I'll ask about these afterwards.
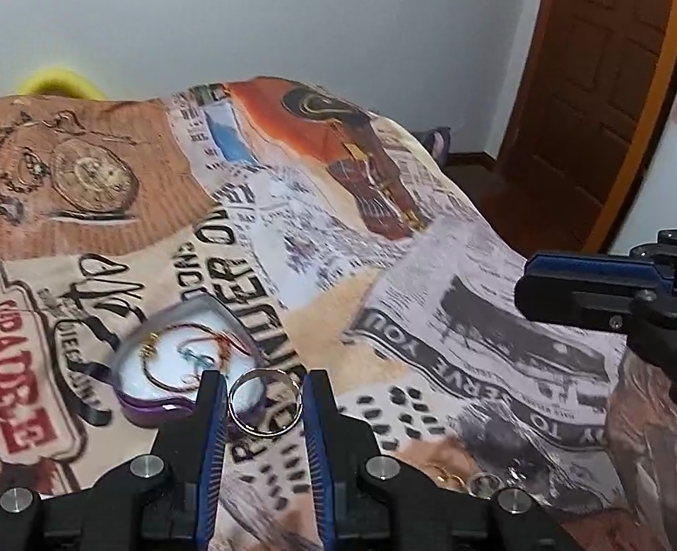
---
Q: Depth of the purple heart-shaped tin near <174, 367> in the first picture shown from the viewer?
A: Its depth is about 266 mm.
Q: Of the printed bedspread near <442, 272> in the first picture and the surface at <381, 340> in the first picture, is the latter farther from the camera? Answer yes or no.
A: No
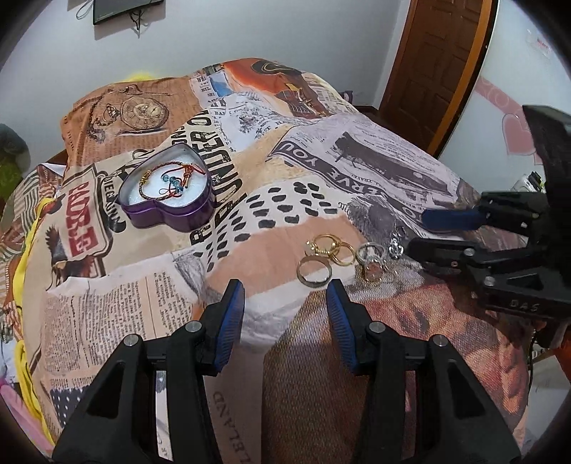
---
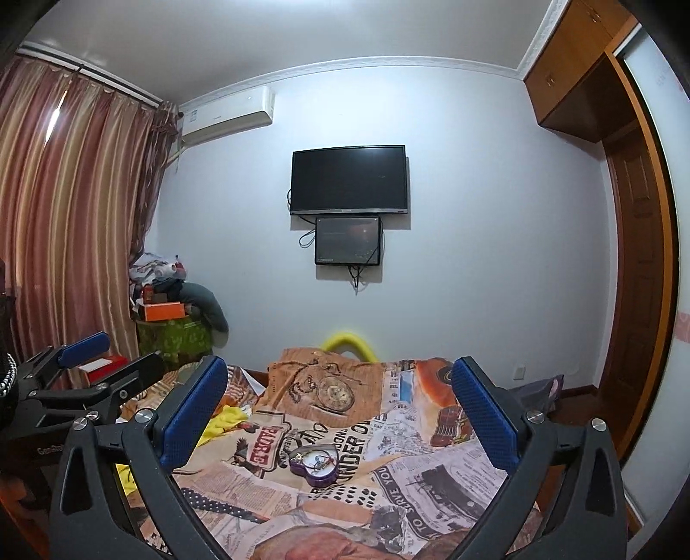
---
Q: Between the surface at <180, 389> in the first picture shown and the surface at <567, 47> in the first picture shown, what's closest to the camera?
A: Going with the surface at <180, 389> in the first picture shown.
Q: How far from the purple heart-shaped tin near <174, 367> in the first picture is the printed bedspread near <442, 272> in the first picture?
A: Just about 251 mm.
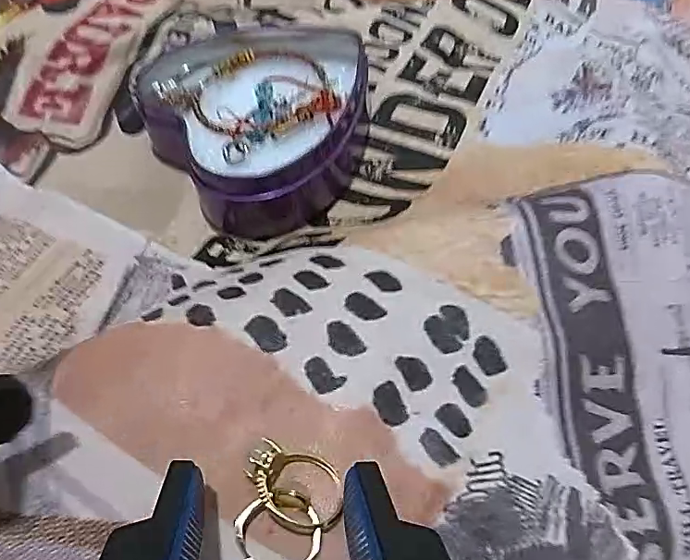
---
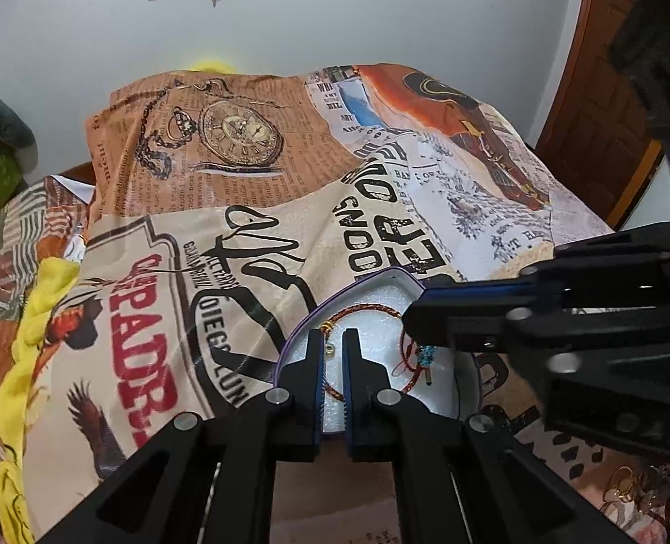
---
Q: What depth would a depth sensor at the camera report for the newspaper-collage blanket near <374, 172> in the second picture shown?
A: I'd say 233 mm.
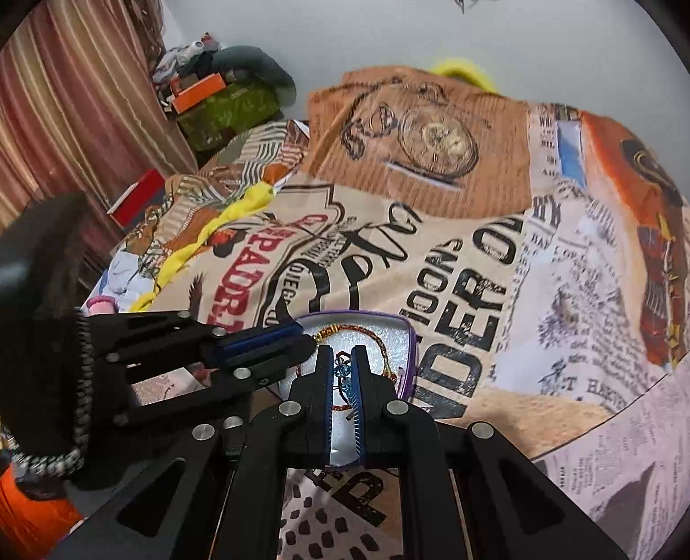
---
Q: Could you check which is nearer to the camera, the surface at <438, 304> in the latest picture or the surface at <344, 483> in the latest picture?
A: The nearer one is the surface at <344, 483> in the latest picture.
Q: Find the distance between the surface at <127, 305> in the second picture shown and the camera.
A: Approximately 137 mm.
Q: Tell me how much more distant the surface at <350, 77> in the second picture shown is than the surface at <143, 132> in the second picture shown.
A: The surface at <350, 77> in the second picture shown is 1145 mm farther back.
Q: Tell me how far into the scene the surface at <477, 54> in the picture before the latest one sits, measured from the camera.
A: About 1130 mm.
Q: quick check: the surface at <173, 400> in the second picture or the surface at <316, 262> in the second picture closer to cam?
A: The surface at <173, 400> in the second picture is closer.
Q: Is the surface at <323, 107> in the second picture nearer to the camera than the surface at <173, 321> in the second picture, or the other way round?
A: I'd say the surface at <173, 321> in the second picture.
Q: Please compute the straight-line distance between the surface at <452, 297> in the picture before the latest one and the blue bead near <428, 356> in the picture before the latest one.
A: About 58 mm, straight-line.
